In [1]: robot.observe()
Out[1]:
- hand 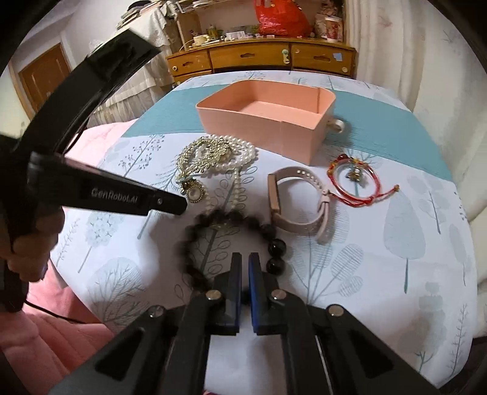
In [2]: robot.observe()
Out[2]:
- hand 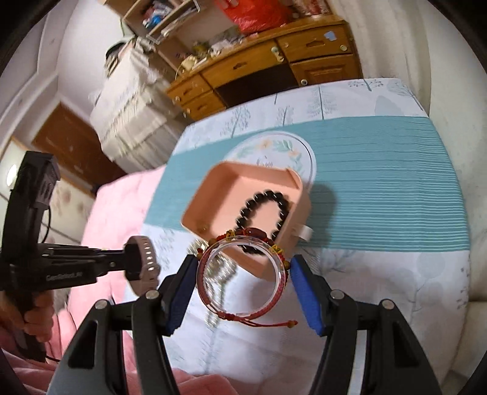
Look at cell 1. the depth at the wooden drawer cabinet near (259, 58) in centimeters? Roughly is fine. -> About 79 cm.
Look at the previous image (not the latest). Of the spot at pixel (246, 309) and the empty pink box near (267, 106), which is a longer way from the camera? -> The empty pink box near (267, 106).
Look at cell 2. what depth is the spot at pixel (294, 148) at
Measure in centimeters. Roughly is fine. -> About 29 cm.
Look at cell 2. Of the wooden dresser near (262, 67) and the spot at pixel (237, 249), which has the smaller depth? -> The spot at pixel (237, 249).
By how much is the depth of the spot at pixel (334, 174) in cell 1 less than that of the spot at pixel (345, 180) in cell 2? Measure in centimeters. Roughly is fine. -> 4 cm.
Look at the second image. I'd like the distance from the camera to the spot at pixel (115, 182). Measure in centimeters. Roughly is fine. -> About 129 cm.
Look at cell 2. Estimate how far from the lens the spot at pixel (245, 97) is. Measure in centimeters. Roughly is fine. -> About 110 cm.
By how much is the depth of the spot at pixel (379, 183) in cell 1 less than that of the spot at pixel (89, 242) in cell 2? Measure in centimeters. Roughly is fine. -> 103 cm.
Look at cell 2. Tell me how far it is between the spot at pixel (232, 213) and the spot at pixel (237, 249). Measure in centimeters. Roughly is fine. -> About 6 cm.
